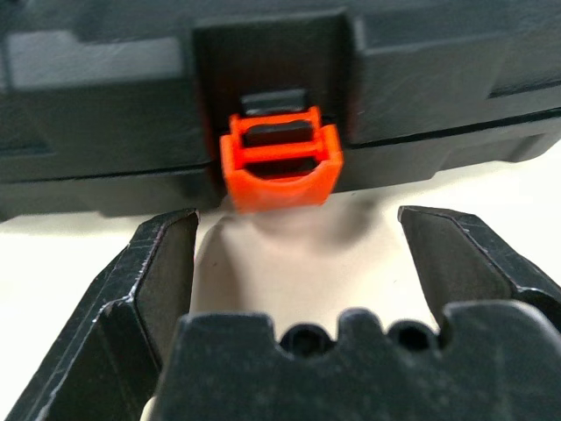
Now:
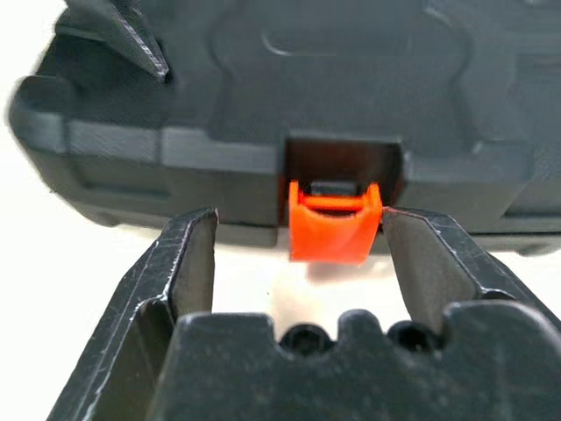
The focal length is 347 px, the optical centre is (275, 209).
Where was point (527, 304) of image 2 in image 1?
on the gripper
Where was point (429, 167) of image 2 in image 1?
[389, 33]
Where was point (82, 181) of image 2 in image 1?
out of view
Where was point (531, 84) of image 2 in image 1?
out of view
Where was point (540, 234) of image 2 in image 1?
[531, 120]
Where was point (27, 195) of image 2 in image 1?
out of view
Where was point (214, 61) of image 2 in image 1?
out of view
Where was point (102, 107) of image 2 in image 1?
out of view
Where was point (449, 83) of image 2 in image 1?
out of view
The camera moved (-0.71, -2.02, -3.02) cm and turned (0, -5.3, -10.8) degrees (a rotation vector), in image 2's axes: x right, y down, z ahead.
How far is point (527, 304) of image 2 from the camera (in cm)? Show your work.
Same point in image 1: it moves with the camera, so can't triangulate
Estimated depth ≈ 6.0 cm
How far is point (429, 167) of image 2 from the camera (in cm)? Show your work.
Same point in image 1: (389, 33)
Lens distortion: small
Corrected for the turn = (389, 33) rotated by (0, 5.3, 10.8) degrees = (458, 54)
Parallax in y = 54 − 167 = -113 px
Pixels from centre = 54 − 209 = -155 px
Depth = (focal length × move down − pixels from centre × move ahead) ÷ parallax = (347 × (-2.02) − (-155) × (-3.02)) ÷ (-113) = (-700.94 − 468.1) ÷ (-113) = -1169.04 ÷ (-113) = 10.3 cm
